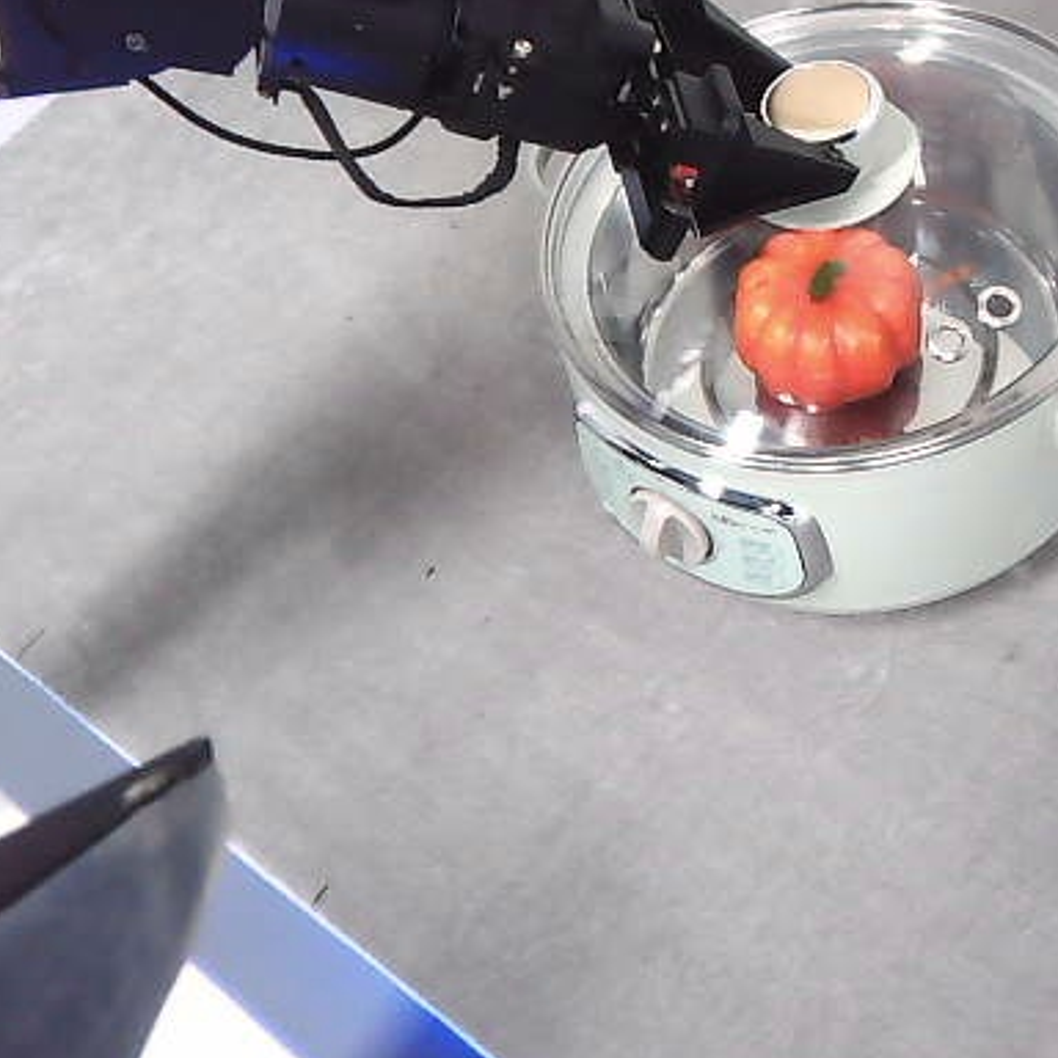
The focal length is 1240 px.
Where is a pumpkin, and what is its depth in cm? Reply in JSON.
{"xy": [827, 315], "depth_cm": 50.1}
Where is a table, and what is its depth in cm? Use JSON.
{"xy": [582, 706], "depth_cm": 55.5}
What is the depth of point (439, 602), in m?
0.595
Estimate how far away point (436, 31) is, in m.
0.375
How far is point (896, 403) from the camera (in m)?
0.532
